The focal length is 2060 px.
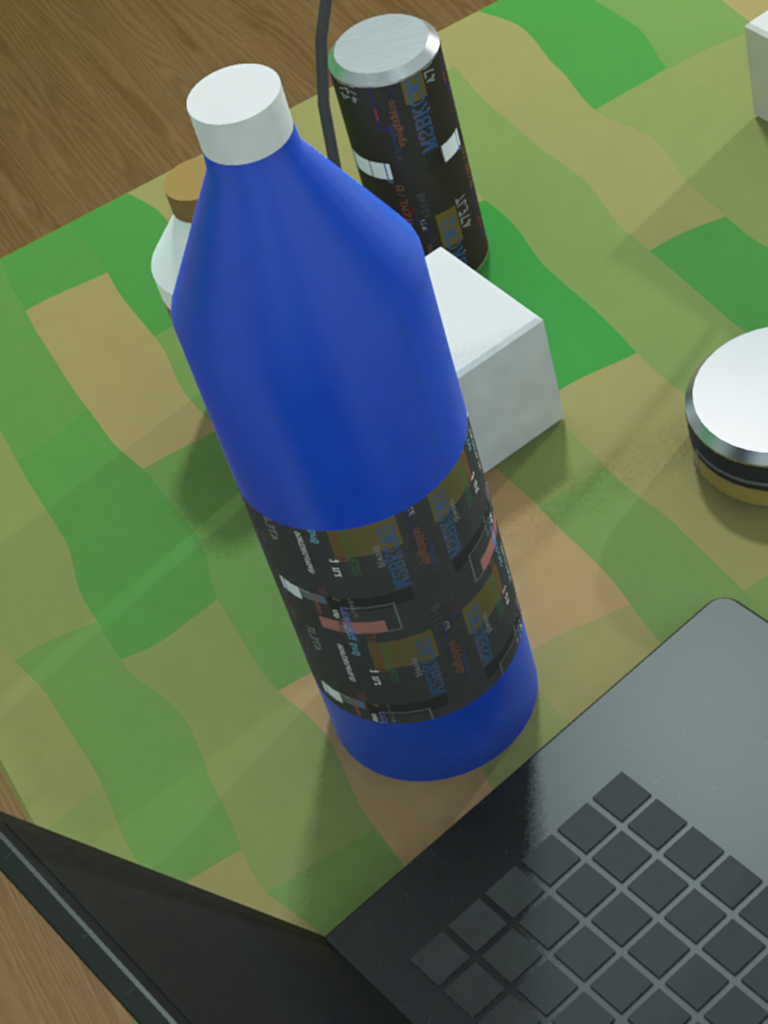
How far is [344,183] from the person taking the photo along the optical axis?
0.665m

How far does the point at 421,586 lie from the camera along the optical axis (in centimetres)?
74.7

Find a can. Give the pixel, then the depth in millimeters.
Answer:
(409, 131), 954 millimeters

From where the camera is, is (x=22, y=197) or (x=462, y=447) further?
(x=22, y=197)

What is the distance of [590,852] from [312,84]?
1.958 m

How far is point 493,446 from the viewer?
0.930 m

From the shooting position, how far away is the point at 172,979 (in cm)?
58.7

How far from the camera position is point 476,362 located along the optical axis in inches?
35.23

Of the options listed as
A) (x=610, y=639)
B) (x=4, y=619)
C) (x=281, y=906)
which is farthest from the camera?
(x=4, y=619)

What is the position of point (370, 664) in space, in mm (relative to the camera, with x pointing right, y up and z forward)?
(-5, -58, 776)

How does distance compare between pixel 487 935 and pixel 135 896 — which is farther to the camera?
pixel 487 935

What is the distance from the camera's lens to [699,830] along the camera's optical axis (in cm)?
77.4

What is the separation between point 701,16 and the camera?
3.722 ft

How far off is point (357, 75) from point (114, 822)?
353 mm

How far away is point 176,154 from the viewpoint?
2.573 meters

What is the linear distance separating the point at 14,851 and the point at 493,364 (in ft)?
1.225

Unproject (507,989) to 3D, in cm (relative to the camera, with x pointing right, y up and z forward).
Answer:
(4.5, -17.3, 74.7)

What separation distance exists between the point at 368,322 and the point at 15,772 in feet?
1.041
